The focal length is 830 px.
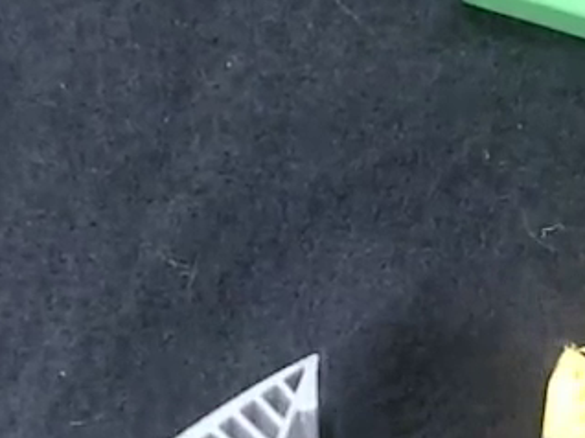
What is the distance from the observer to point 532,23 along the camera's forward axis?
0.144 m

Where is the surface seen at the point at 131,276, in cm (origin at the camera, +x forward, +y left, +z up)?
(14.5, 2.7, -1.0)

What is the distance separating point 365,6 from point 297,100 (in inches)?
0.81

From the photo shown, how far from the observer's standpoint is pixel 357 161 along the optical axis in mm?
143

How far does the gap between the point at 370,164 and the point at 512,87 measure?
2.8 cm

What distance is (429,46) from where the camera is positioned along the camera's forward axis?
145 millimetres

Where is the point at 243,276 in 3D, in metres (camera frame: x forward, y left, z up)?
(0.142, 0.008, -0.010)

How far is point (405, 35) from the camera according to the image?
146 millimetres

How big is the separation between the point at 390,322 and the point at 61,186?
0.061 meters

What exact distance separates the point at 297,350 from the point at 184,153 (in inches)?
1.54

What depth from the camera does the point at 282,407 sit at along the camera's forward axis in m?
0.117

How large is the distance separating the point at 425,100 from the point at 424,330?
1.57 inches

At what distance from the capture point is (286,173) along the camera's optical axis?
5.69 inches

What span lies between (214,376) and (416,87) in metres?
0.060

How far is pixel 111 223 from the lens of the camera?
14.6 centimetres

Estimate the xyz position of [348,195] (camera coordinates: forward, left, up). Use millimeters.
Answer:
(143, -10, 4)

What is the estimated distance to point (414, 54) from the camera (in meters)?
0.145

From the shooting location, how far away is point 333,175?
0.471 feet
